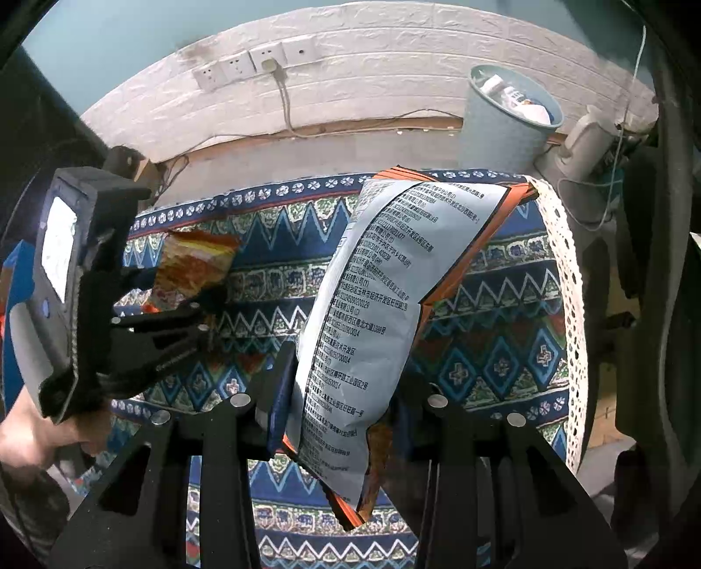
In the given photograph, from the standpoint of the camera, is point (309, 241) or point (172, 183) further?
point (172, 183)

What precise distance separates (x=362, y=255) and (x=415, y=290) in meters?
0.02

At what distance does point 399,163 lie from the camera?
0.66m

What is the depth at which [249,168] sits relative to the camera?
0.72m

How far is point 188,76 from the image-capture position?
470mm

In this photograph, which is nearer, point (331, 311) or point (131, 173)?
point (331, 311)

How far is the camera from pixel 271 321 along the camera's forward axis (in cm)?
20.7

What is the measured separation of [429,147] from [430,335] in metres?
0.67

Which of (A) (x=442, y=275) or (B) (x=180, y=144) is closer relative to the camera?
(A) (x=442, y=275)

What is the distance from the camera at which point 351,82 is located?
55.4cm

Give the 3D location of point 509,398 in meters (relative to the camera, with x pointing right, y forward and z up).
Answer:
(0.120, 0.150, -0.080)

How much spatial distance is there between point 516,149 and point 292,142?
2.004 ft

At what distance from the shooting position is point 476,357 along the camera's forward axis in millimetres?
169

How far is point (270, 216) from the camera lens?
21.4cm

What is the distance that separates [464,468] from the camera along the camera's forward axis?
5.0 cm

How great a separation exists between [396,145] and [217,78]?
0.53 meters

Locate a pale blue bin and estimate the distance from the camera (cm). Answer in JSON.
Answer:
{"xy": [503, 127], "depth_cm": 39.5}

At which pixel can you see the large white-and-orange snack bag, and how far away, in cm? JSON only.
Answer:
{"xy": [376, 315], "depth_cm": 8.4}

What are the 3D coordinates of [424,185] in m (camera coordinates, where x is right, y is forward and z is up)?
(0.031, 0.089, 0.035)
